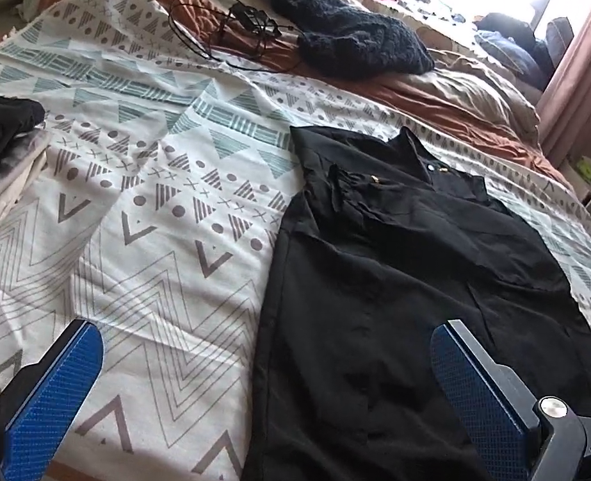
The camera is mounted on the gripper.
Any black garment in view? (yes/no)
Yes.
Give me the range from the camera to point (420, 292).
43 cm.
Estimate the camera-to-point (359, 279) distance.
41 cm.
